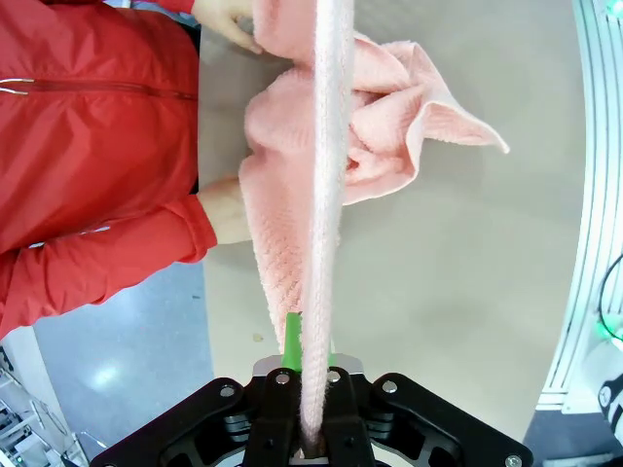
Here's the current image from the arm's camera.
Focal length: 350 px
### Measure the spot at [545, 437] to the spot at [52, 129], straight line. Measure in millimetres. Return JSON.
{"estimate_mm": 2295}

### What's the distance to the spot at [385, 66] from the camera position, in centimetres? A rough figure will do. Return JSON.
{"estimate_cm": 39}

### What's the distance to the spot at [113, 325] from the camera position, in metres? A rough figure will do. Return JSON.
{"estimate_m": 2.02}

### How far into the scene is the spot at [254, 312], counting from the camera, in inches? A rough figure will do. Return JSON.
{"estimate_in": 23}

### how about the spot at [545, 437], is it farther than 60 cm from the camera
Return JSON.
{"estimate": true}

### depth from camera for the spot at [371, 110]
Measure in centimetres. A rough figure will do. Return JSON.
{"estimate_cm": 39}

